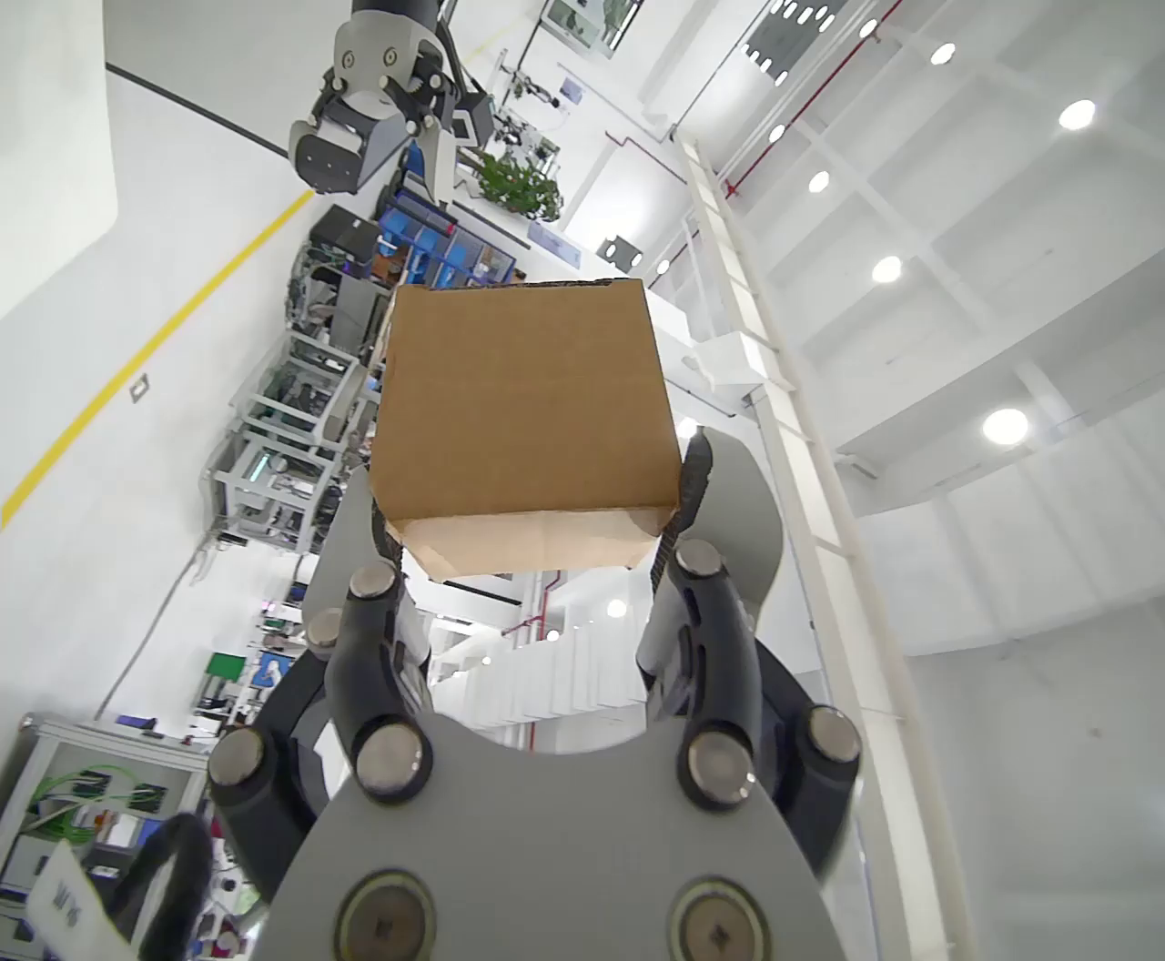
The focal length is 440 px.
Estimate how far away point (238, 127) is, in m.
0.731
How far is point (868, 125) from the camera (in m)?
4.204
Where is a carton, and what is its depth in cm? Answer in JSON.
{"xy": [521, 400], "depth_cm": 11.5}
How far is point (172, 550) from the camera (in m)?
3.157
